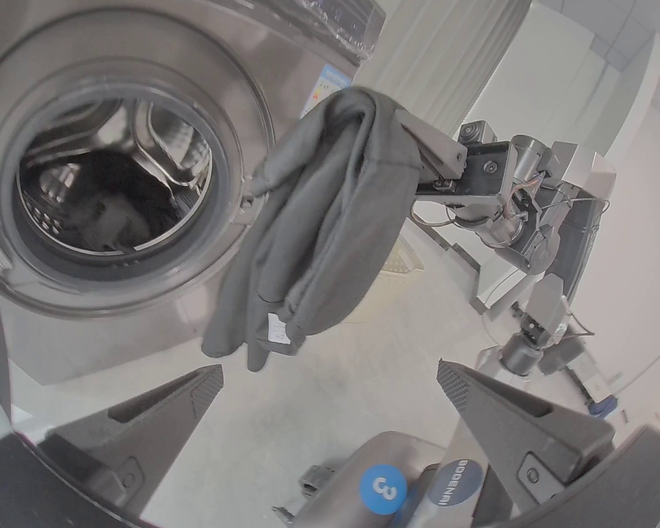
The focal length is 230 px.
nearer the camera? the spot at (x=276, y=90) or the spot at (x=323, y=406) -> the spot at (x=276, y=90)
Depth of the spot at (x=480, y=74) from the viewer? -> 1.362 meters
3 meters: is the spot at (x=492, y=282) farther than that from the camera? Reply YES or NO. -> NO
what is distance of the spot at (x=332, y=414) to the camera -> 0.630 meters
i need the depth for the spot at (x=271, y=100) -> 0.245 meters
